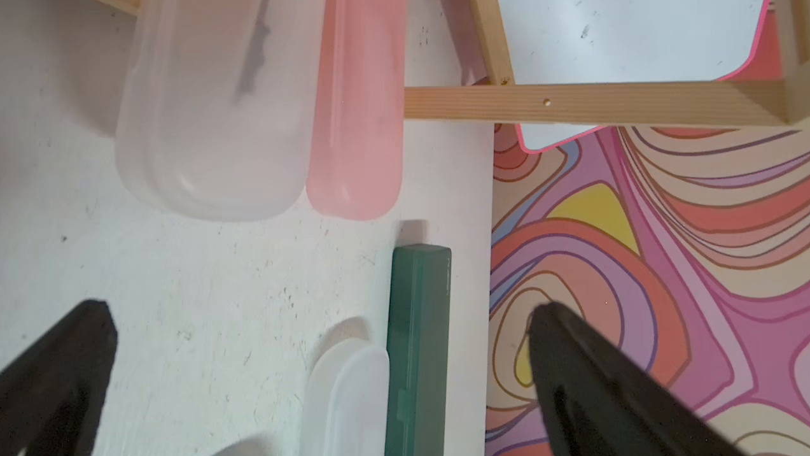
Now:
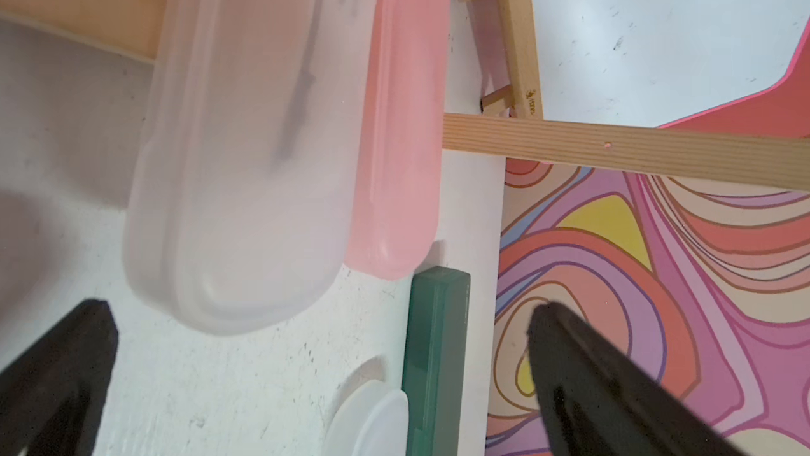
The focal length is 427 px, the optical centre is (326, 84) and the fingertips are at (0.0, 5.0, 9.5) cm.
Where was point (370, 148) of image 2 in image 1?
[329, 100]
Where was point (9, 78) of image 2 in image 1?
[31, 26]
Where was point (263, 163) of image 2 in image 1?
[227, 92]
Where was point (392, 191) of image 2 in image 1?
[352, 141]
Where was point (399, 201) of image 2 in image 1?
[360, 151]
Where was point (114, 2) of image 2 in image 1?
out of view
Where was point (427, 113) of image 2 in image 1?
[386, 78]
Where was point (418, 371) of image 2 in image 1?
[400, 335]
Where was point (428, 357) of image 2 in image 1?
[409, 322]
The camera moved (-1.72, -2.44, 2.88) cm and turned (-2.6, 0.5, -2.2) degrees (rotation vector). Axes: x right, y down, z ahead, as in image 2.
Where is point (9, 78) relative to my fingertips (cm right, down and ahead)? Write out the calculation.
Same point in image 1: (31, 26)
Lens distortion: small
Corrected for the turn = (31, 26) rotated by (2.6, -0.5, 2.2) degrees = (26, -6)
Disparity in y = -6 − 78 = -84 px
Pixels from centre = -6 − 84 = -90 px
Depth = (focal length × move down − pixels from centre × move ahead) ÷ disparity = (427 × (-2.44) − (-90) × 2.88) ÷ (-84) = (-1041.88 − (-259.2)) ÷ (-84) = -782.68 ÷ (-84) = 9.3 cm
Right of the camera = (x − centre x) × depth ÷ focal length = (9 − 326) × 9.3 ÷ 427 = -6.9 cm
Down from the camera = (y − centre y) × depth ÷ focal length = (78 − 84) × 9.3 ÷ 427 = -0.1 cm
From the fingertips = (right, down, depth) − fingertips = (-6.9, -0.1, 9.3) − (0.0, 5.0, 9.5) = (-6.9, -5.1, -0.2) cm
Would the fingertips close on that exact spot? no
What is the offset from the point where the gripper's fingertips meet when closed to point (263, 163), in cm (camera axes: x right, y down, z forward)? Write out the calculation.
Same point in image 1: (227, 92)
Lens distortion: small
Corrected for the turn = (227, 92) rotated by (2.6, -0.5, 2.2) degrees = (223, 69)
Disparity in y = 69 − 163 = -94 px
Pixels from centre = 69 − 84 = -15 px
Depth = (focal length × move down − pixels from centre × move ahead) ÷ disparity = (427 × (-2.44) − (-15) × 2.88) ÷ (-94) = (-1041.88 − (-43.2)) ÷ (-94) = -998.68 ÷ (-94) = 10.6 cm
Right of the camera ≈ -1.6 cm
Down from the camera ≈ 1.8 cm
From the fingertips = (right, down, depth) − fingertips = (-1.6, 1.8, 10.6) − (0.0, 5.0, 9.5) = (-1.6, -3.2, 1.1) cm
Would the fingertips close on that exact spot? no
